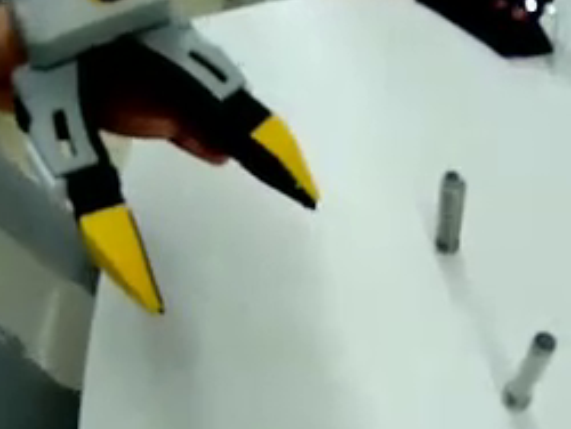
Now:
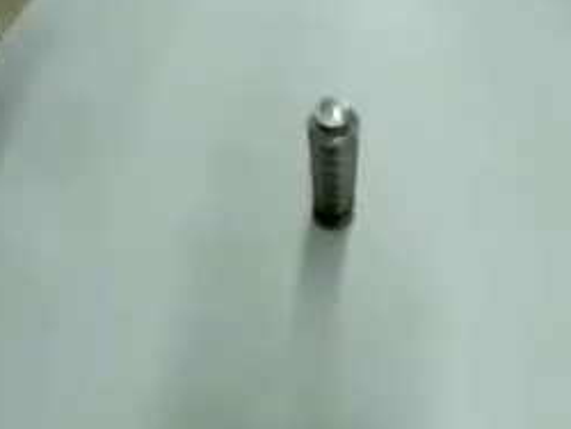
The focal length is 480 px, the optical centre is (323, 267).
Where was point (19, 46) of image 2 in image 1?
[143, 188]
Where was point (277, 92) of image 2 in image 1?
[376, 188]
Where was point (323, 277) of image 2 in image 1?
[454, 279]
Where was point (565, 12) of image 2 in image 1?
[522, 94]
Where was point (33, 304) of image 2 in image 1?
[265, 345]
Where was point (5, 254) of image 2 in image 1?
[223, 322]
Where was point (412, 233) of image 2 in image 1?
[490, 245]
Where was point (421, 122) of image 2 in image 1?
[468, 186]
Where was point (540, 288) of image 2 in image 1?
[569, 254]
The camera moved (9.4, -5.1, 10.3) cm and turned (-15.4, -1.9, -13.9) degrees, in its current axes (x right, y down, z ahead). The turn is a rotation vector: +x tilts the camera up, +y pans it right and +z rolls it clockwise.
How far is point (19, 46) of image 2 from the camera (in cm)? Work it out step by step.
In image 1: (143, 188)
Lens distortion: too large to triangulate
Depth ≈ 24.6 cm
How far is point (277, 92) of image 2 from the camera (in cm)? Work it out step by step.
In image 1: (376, 188)
Lens distortion: too large to triangulate
Depth ≈ 21.3 cm
